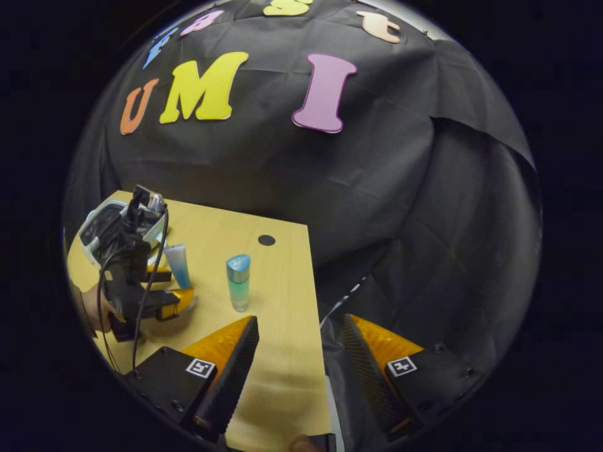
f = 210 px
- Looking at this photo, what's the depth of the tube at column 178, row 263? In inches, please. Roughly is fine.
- The distance between the lens and the tube at column 178, row 263 is 14 inches.
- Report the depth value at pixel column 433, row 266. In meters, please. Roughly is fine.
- The depth of pixel column 433, row 266 is 0.67 meters.
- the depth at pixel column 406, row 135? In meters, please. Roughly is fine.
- From where the picture was taken, pixel column 406, row 135 is about 0.67 meters away.
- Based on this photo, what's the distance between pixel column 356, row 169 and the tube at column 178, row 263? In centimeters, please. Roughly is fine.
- Straight-line distance, pixel column 356, row 169 to the tube at column 178, row 263: 66 centimeters.
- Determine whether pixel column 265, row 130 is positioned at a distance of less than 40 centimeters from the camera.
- no
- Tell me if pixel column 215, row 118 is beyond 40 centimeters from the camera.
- yes
